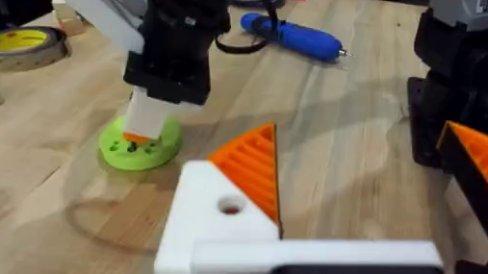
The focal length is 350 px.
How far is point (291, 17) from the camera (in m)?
0.759
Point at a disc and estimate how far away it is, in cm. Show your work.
Location: (138, 149)
Edge pixels: (98, 142), (180, 142)
Size in the image = 180 − 98 = 82 px
Physical size ≈ 8.7 cm
Depth = focal length × physical size ÷ size in the image = 350 × 8.7 ÷ 82 = 37.1 cm
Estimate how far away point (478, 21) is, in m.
0.356
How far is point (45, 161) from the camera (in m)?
0.382
